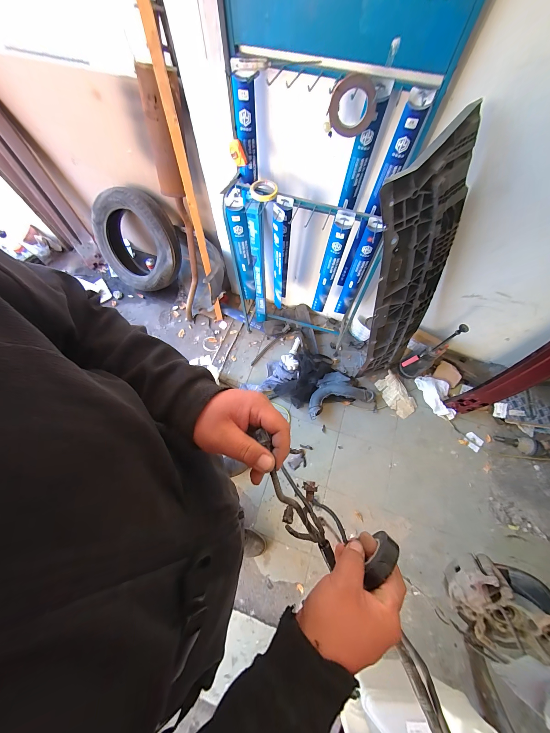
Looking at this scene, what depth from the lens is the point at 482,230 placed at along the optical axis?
37.06 inches

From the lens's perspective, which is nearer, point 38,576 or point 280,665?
point 38,576

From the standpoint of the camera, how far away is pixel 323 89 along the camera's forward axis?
665 mm

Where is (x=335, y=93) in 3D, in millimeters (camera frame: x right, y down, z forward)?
(159, -721, 656)

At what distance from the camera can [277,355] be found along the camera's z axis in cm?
155.8

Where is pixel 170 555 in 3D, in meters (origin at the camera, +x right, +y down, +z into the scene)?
(-0.095, 0.172, 0.226)

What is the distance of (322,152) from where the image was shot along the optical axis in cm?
83.1

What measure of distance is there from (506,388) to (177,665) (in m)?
1.46

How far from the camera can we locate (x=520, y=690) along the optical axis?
1.141ft

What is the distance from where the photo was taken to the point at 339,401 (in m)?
1.47

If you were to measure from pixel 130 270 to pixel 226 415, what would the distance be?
5.868 ft

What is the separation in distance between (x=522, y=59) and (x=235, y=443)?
1.06 metres

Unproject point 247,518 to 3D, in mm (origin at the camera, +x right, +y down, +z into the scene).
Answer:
(-135, 751, 1223)

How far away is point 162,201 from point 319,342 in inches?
49.57

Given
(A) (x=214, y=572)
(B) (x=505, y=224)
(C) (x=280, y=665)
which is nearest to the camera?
(C) (x=280, y=665)

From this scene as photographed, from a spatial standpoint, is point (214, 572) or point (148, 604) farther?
point (214, 572)

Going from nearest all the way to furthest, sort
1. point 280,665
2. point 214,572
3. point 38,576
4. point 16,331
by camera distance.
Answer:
1. point 38,576
2. point 16,331
3. point 280,665
4. point 214,572

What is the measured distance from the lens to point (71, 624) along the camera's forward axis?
14.3cm

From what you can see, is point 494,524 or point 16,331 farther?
point 494,524

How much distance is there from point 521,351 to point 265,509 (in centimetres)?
167.3

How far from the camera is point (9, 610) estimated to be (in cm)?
12.4

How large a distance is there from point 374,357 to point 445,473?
0.72 meters

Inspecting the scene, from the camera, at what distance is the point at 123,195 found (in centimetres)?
132.6
